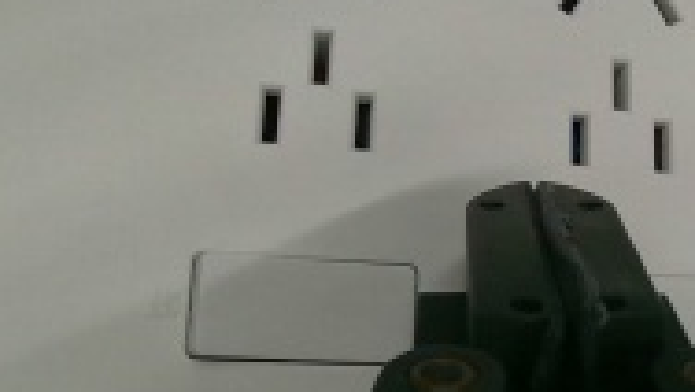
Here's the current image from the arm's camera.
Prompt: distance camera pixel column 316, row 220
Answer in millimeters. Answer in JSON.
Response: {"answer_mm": 111}

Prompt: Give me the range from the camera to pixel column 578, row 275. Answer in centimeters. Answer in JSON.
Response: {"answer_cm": 8.0}

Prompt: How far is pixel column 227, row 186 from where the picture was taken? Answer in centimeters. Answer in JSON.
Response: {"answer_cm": 11.2}

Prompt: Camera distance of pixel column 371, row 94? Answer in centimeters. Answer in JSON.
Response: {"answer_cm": 11.6}

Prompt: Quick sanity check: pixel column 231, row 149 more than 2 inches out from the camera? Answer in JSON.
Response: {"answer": true}

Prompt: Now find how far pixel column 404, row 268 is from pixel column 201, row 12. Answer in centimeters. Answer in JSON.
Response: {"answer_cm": 4.6}

